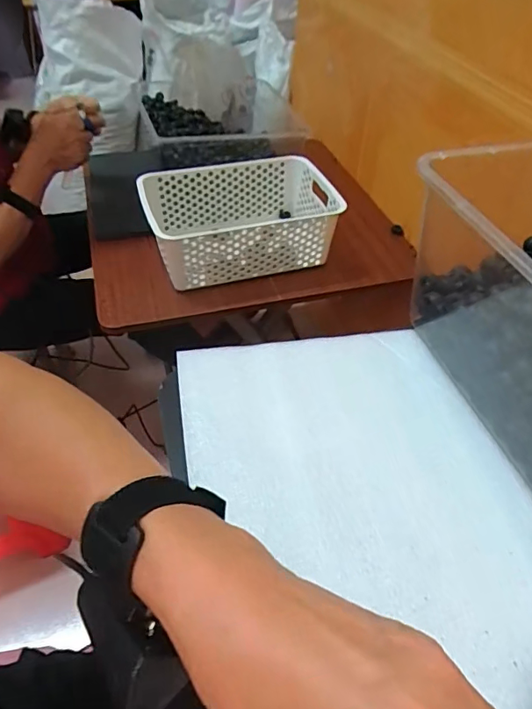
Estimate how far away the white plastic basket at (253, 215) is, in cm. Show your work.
Opposite edges: (153, 235), (347, 204)
Physical size ~ 34.0 cm
Size in pixels = sqrt((347 - 153)**2 + (235 - 204)**2) = 196 px
Focal length ~ 500 px
Distance = focal length * physical size / size in pixels = 500 * 34.0 / 196 = 86.7 cm
